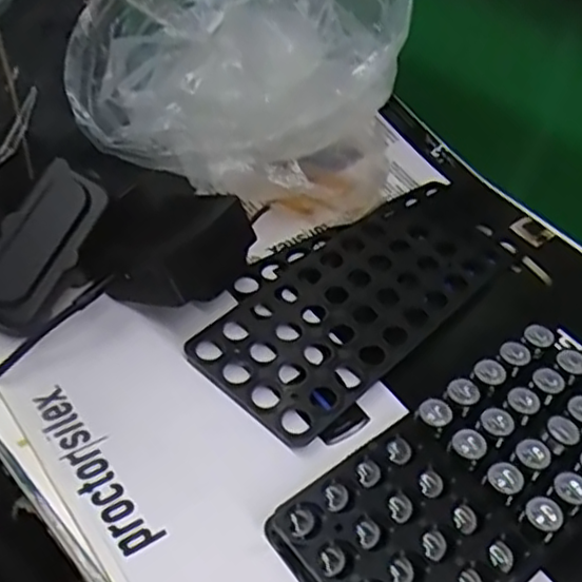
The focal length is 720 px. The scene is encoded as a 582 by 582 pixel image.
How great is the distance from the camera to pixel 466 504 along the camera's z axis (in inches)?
13.74

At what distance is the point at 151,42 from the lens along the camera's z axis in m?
0.501

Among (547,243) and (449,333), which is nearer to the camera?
(449,333)

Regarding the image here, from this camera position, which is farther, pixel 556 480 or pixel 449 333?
pixel 449 333

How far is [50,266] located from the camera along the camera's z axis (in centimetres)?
42.7

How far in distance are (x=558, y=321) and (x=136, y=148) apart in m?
0.293

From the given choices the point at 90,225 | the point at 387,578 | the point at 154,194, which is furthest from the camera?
the point at 154,194

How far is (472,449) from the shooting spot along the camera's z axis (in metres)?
0.357

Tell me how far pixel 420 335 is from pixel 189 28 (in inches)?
11.11

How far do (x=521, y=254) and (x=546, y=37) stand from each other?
530 millimetres

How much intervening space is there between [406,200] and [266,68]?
147 mm

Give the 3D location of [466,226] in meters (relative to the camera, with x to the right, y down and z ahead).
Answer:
(0.128, -0.047, 0.515)

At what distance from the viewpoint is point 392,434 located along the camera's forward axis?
0.375 m

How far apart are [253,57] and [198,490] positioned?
0.901ft

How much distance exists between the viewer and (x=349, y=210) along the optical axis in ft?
1.641

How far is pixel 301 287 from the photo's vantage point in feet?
1.535

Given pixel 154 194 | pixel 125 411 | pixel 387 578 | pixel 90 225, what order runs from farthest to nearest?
pixel 154 194, pixel 90 225, pixel 125 411, pixel 387 578

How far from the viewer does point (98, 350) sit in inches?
17.00

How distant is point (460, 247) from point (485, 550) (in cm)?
22.4

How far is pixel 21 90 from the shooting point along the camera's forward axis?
454 mm

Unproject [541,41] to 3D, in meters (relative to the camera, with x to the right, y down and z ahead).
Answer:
(0.325, -0.324, 0.911)

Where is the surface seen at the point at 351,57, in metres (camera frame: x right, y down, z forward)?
(0.044, -0.167, 0.511)

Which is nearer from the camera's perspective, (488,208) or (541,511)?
(541,511)
